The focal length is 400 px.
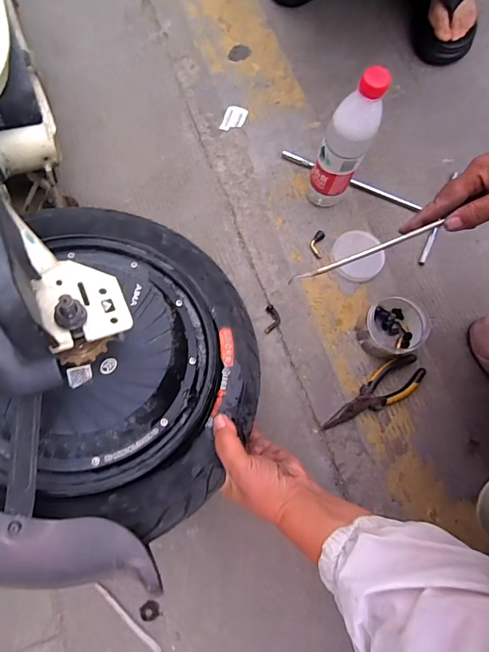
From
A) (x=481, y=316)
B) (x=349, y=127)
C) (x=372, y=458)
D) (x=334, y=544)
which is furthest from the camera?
(x=481, y=316)

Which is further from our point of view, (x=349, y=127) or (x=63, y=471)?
(x=349, y=127)

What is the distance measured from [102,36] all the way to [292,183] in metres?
0.45

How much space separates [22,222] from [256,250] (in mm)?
364

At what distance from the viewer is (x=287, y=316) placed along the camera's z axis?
2.032 feet

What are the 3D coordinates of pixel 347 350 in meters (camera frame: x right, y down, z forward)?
(0.153, 0.036, 0.611)

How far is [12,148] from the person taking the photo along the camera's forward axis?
46.7cm

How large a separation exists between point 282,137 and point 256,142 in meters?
0.05

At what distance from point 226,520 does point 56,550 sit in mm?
302

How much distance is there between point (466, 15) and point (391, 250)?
441 mm

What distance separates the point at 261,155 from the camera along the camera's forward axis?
2.254 ft

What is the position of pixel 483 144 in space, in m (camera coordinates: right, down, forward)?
(0.414, -0.315, 0.719)

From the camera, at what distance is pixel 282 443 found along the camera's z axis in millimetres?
571

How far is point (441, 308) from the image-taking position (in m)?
0.64

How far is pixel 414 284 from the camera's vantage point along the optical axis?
0.65m

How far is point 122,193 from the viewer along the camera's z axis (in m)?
0.66

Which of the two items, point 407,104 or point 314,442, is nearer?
point 314,442

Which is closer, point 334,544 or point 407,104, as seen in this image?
point 334,544

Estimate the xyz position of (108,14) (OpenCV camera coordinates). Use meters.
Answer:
(-0.256, -0.583, 0.735)

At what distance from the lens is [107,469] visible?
1.176ft

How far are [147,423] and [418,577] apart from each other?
24.2cm

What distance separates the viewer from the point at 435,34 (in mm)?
731

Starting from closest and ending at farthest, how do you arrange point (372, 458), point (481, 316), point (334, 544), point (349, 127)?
point (334, 544) < point (349, 127) < point (372, 458) < point (481, 316)
